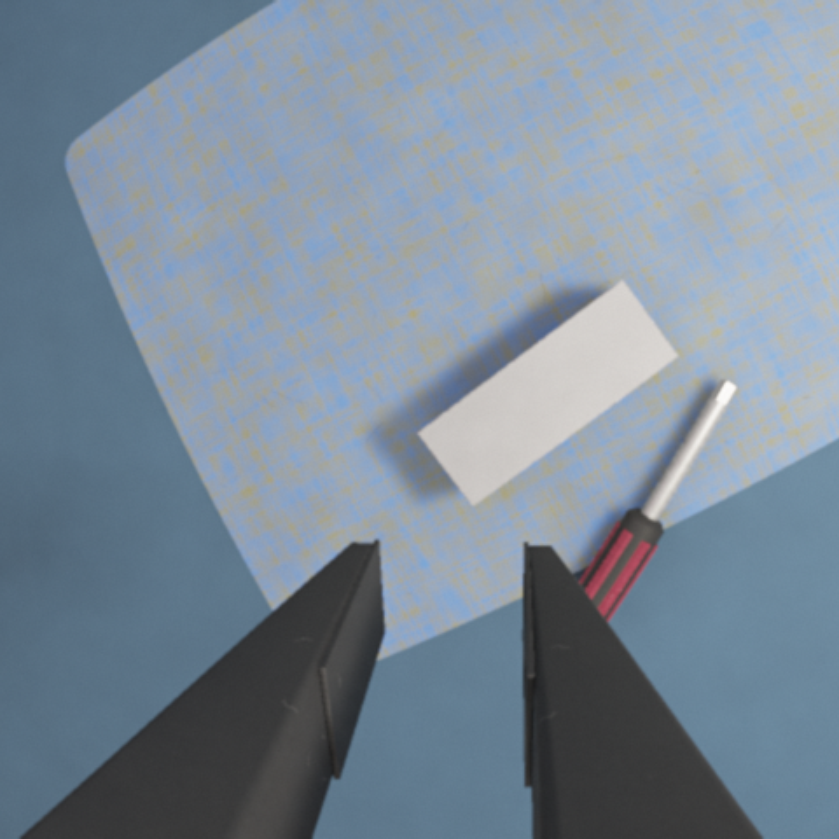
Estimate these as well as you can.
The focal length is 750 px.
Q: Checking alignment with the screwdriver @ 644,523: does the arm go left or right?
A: Right.
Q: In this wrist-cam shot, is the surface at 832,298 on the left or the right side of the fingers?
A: Right.
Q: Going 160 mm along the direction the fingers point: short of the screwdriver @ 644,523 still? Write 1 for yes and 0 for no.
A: 1
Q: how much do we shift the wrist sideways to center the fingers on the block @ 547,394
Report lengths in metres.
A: Right by 0.024 m.
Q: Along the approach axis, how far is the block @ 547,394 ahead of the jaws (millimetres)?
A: Around 188 mm.
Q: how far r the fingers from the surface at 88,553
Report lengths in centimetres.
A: Around 35.2 cm.
